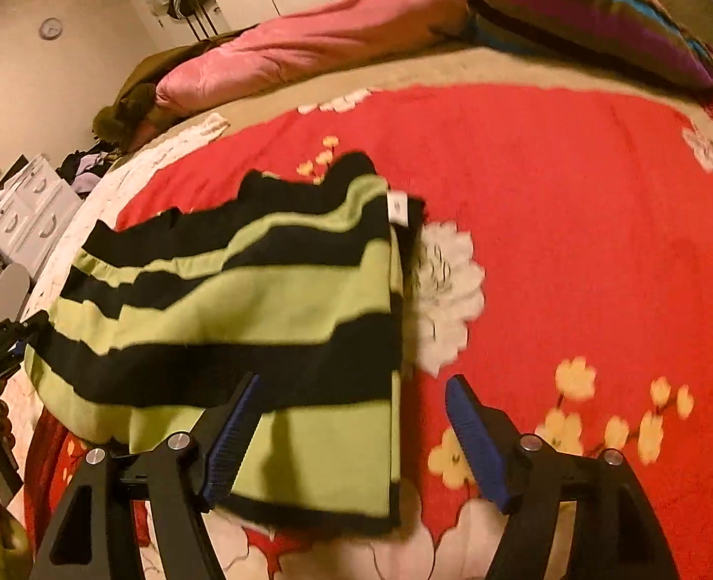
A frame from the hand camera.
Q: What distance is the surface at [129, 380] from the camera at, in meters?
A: Around 0.141 meters.
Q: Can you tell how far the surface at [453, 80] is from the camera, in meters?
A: 0.367 meters or so.
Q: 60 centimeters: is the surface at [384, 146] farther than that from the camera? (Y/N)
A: N
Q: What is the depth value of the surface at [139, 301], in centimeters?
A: I'd say 20.0 centimeters.
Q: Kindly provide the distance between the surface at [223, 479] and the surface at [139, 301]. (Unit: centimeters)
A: ~19.1 centimeters
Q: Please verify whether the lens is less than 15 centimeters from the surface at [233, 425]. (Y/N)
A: Y
